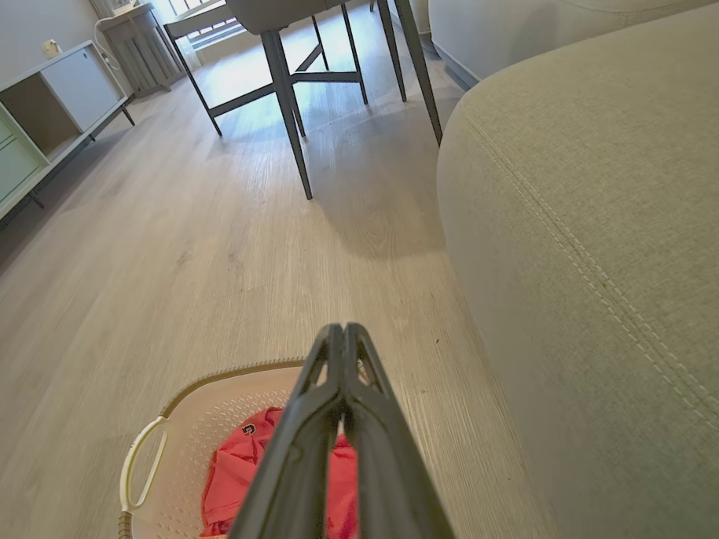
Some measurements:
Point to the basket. (208, 417)
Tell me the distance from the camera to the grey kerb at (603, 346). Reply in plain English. I can't answer that: there isn't a grey kerb in the photo.
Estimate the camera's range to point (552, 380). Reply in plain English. 29.7 cm or so.
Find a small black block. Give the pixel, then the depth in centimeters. I don't see the small black block anywhere in the frame.
